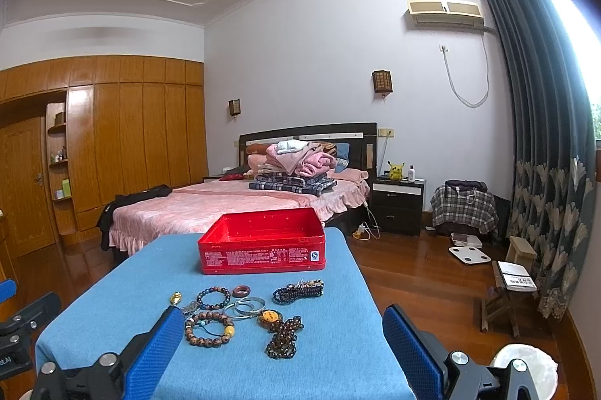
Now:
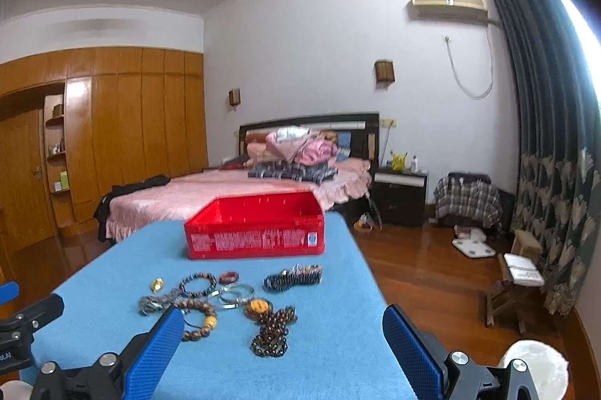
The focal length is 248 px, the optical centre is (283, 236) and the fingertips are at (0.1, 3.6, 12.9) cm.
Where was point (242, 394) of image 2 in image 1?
[260, 389]
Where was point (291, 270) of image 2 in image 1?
[296, 285]
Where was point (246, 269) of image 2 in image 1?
[256, 283]
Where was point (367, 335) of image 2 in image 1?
[363, 340]
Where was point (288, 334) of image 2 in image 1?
[296, 340]
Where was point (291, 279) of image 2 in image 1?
[296, 292]
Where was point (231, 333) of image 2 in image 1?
[247, 340]
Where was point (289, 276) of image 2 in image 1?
[294, 290]
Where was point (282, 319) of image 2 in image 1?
[291, 327]
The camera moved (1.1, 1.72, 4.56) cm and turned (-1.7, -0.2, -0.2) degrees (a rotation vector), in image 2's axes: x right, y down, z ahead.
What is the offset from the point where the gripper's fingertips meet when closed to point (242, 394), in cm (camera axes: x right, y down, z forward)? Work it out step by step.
Match in image 1: (260, 389)
Lens distortion: too large to triangulate
Depth by eye ≈ 17.2 cm
Right of the camera ≈ -3.4 cm
Down from the camera ≈ 13.0 cm
Offset = (right, down, depth) − fingertips = (-3.4, 13.0, 17.2) − (0.1, 3.6, 12.9) = (-3.5, 9.4, 4.3) cm
If I closed now, would that point be between the fingertips? no
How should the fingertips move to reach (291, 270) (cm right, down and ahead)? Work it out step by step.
Match in image 1: (296, 285)
Lens distortion: small
Without the rotation = (296, 285) rotated by (1.7, 0.2, 0.2) degrees = (297, 277)
Disparity in y = 277 − 270 = 7 px, too small to triangulate
Depth by eye ≈ 35.4 cm
Right of the camera = (x − centre x) × depth ÷ focal length = (291 − 283) × 35.4 ÷ 248 = 1.1 cm
Down from the camera = (y − centre y) × depth ÷ focal length = (270 − 236) × 35.4 ÷ 248 = 4.9 cm
Offset = (right, down, depth) − fingertips = (1.1, 4.9, 35.4) − (0.1, 3.6, 12.9) = (1.0, 1.3, 22.5) cm
If I closed now, would that point be between the fingertips? no
